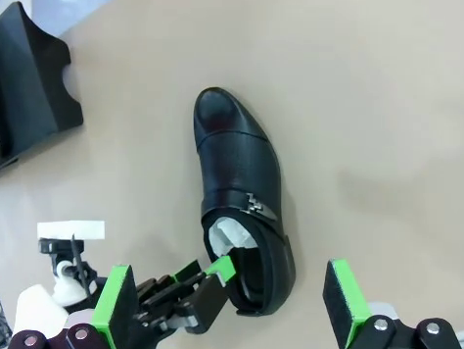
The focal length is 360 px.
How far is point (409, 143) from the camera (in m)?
0.36
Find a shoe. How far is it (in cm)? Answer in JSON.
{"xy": [241, 206], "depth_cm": 36.1}
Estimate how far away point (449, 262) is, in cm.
34.4
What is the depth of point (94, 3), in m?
1.75
